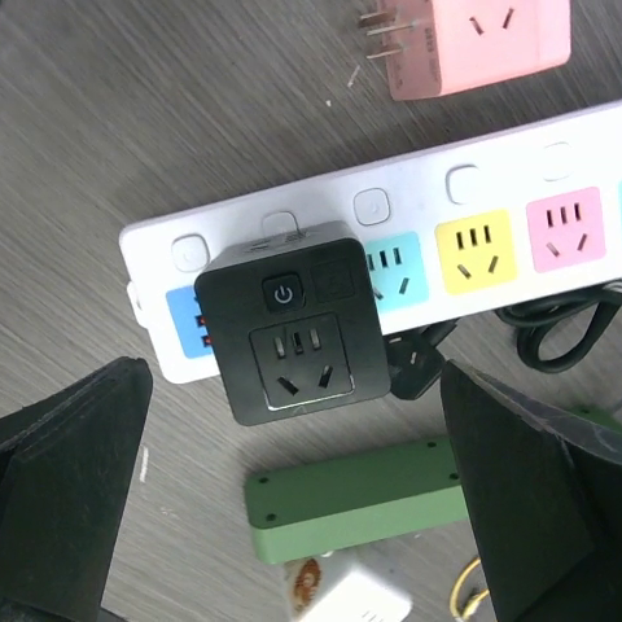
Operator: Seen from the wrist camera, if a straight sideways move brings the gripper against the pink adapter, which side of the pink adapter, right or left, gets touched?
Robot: left
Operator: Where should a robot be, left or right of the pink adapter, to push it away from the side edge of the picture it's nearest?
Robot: right
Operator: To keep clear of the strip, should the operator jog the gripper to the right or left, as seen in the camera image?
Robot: left
